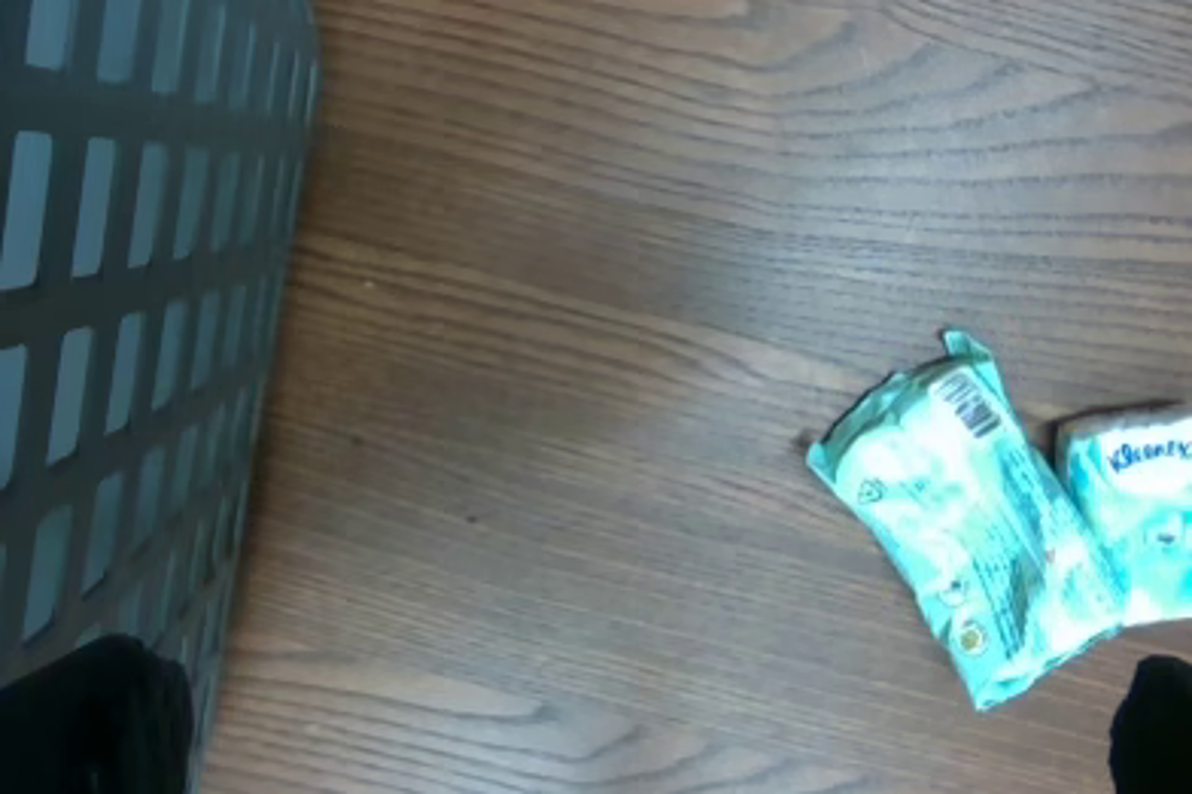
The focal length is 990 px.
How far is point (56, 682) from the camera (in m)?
0.081
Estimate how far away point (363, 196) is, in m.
0.369
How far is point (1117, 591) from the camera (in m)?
0.354
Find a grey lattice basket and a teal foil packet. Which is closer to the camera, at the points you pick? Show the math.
Grey lattice basket: at (95, 77), depth: about 17.3 cm
Teal foil packet: at (925, 457), depth: about 35.7 cm
Compare the depths: 17.3 < 35.7
Answer: grey lattice basket
